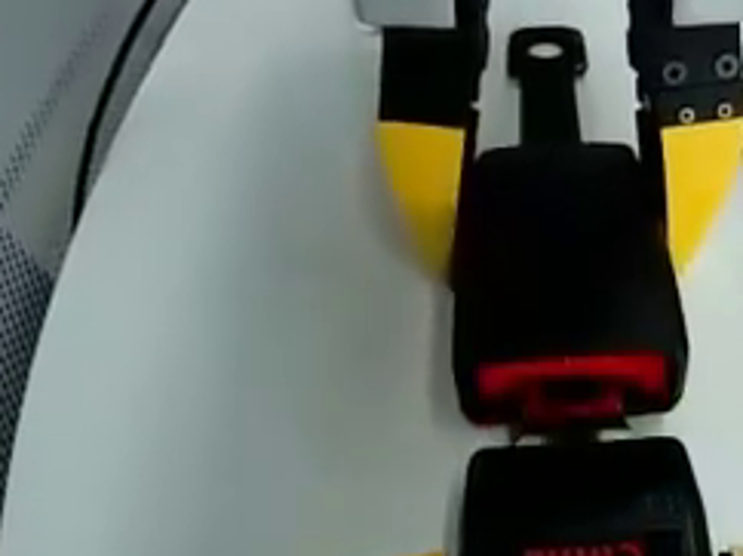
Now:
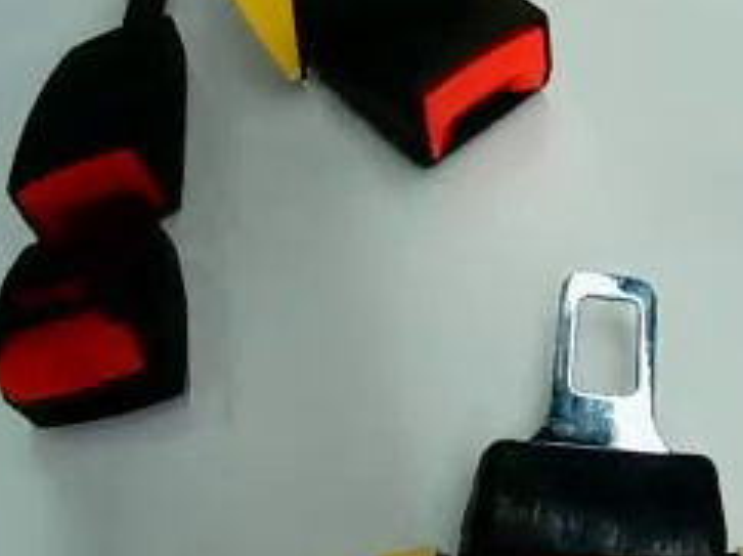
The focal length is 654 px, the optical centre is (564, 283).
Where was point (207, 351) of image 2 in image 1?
out of view
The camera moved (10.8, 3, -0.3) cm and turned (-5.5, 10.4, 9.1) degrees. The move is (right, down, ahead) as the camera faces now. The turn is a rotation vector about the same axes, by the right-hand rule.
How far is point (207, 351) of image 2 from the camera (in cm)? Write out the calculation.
Match in image 1: out of view, so can't triangulate
Depth by eye: about 15.1 cm
